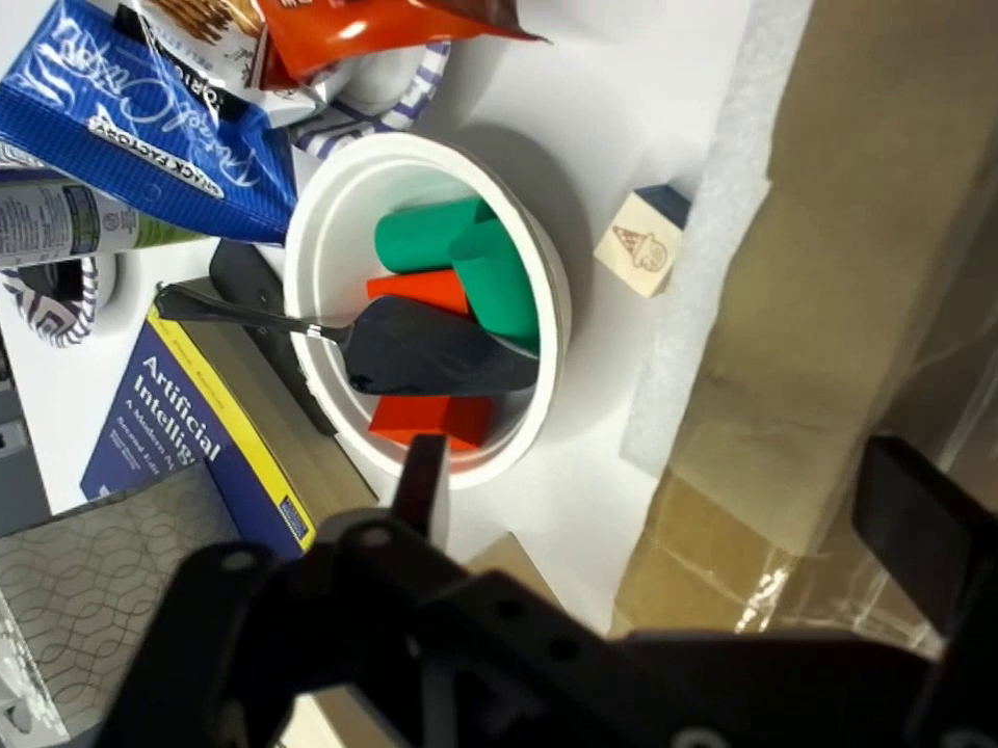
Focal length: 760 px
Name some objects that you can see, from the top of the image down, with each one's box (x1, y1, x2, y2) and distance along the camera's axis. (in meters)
1. patterned paper plate: [290, 43, 451, 160], 0.371 m
2. white bowl: [284, 133, 571, 489], 0.366 m
3. tissue box: [595, 185, 690, 297], 0.287 m
4. red block: [367, 269, 469, 316], 0.341 m
5. black spatula: [155, 285, 539, 397], 0.342 m
6. cardboard box: [82, 309, 376, 558], 0.480 m

